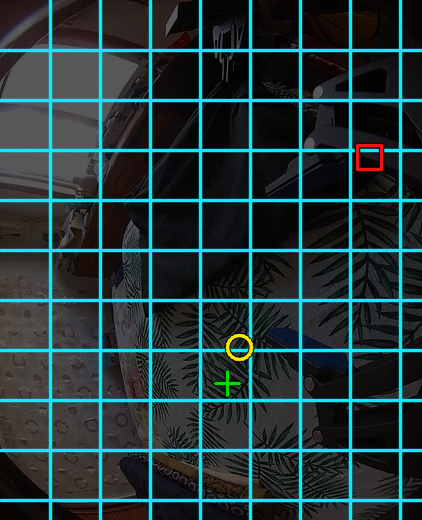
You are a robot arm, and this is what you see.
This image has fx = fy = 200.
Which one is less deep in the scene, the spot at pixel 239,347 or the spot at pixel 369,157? The spot at pixel 369,157, by the look of it.
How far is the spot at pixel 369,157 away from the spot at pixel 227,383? Close to 21.9 centimetres.
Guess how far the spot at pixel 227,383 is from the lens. It's about 18.9 centimetres away.
